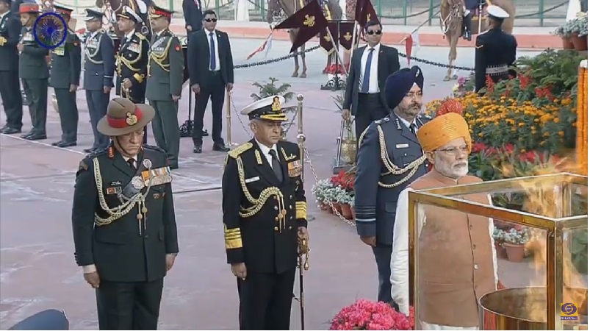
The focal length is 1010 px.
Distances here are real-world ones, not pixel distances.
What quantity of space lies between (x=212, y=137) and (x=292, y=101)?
343cm

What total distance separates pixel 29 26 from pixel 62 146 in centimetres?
171

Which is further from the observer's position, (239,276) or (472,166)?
(472,166)

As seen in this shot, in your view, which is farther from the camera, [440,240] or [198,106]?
[198,106]

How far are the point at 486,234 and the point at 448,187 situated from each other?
456 millimetres

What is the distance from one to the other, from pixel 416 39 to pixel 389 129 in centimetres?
1350

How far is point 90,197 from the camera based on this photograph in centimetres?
495

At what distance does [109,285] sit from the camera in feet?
16.8

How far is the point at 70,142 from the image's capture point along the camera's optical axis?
43.4 ft

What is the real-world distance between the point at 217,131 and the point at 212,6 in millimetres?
22935

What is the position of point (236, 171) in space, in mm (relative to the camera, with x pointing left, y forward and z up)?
(299, 5191, -32)

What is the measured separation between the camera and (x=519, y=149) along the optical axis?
8.37 m

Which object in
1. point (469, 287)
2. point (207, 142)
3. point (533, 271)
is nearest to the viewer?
point (533, 271)

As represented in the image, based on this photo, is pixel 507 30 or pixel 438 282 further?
pixel 507 30

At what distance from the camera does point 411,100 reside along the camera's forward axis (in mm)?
5480

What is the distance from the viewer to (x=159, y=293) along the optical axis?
5258mm

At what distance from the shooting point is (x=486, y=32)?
10.9m

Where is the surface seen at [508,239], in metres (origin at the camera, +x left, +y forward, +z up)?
(-0.66, 3.13, -0.23)

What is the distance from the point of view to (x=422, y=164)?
5508mm

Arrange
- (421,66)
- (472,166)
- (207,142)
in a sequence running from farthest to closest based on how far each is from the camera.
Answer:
1. (421,66)
2. (207,142)
3. (472,166)

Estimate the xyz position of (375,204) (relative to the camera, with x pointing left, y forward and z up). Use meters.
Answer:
(-0.43, 5.45, -0.21)

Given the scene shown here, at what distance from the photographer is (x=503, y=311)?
270 cm

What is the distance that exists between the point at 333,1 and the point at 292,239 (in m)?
13.8
